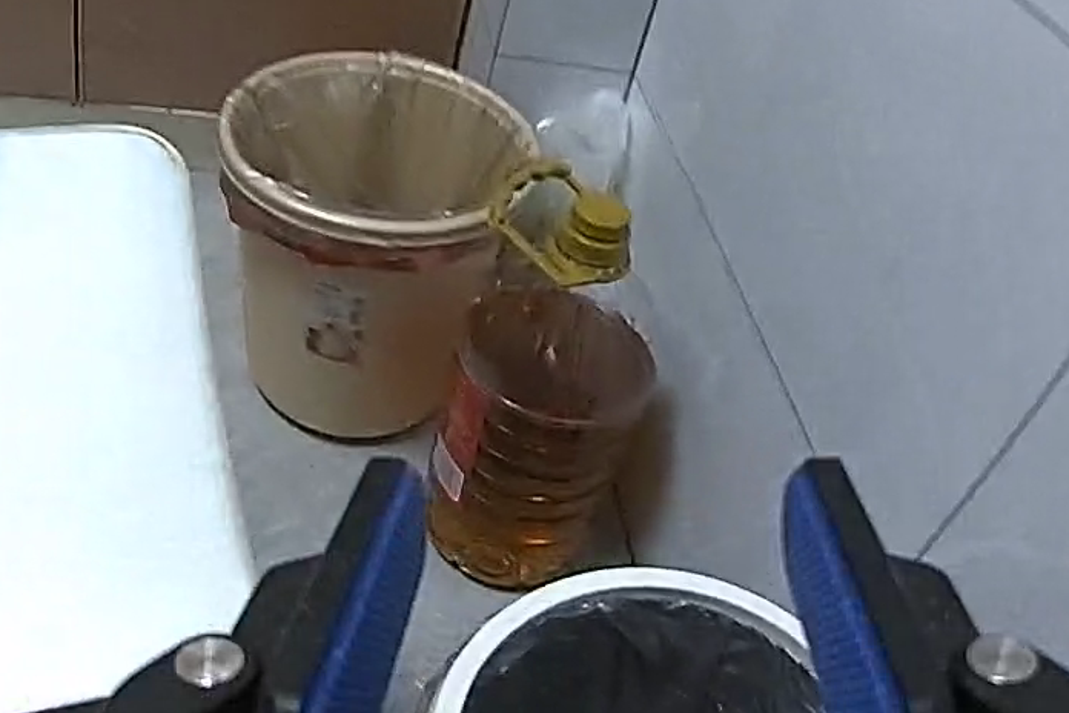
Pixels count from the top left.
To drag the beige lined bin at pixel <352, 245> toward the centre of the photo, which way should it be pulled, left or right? right
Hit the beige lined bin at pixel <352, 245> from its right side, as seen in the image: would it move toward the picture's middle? no
